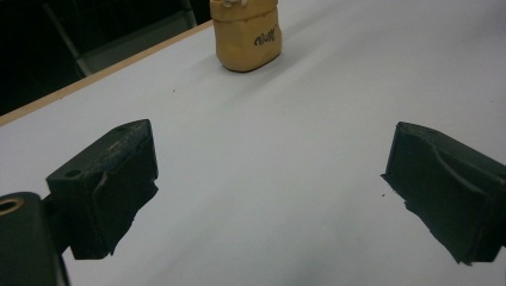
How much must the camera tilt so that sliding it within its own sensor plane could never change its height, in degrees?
Approximately 49°
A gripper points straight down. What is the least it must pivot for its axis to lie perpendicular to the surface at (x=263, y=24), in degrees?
Approximately 88°
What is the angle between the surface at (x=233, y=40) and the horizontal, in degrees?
Approximately 82°
